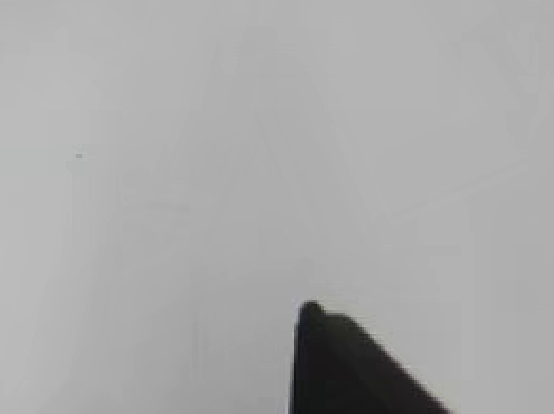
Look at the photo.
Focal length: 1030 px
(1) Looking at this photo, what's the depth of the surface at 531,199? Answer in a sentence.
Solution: I'd say 419 millimeters.
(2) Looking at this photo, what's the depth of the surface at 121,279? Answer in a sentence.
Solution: I'd say 368 millimeters.
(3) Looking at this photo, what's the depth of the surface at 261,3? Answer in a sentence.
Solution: I'd say 452 millimeters.
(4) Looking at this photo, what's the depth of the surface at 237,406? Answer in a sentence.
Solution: I'd say 352 millimeters.
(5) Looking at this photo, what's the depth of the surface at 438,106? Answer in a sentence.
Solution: I'd say 437 millimeters.
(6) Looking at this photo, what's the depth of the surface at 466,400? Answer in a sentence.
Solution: I'd say 368 millimeters.
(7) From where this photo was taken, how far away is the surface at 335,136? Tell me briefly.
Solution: 419 millimeters.
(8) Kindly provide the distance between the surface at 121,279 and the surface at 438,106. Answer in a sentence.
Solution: It comes to 154 millimeters.
